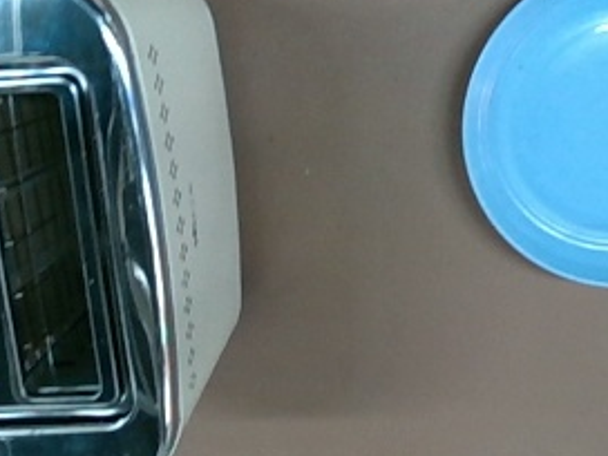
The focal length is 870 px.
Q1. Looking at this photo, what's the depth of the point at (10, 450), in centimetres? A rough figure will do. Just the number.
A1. 41

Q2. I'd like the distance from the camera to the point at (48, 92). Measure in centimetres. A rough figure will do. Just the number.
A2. 36

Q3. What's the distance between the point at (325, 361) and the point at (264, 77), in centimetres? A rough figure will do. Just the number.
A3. 19

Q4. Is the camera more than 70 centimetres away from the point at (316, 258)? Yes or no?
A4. No

